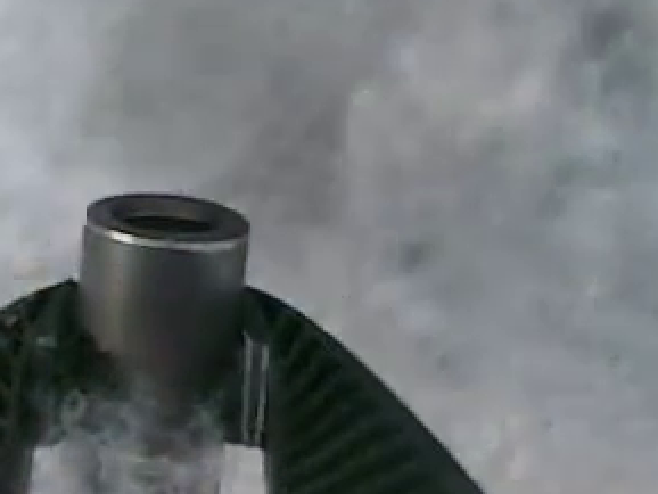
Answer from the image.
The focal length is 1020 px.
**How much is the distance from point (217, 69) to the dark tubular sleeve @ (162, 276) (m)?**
About 0.028 m.

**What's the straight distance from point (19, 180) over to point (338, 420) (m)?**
About 0.054 m.

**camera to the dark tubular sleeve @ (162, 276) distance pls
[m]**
About 0.110 m.

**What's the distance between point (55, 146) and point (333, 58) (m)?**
About 0.037 m.

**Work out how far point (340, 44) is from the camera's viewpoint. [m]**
About 0.122 m.

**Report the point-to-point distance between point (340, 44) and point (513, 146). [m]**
About 0.026 m.

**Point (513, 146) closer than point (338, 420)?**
No.

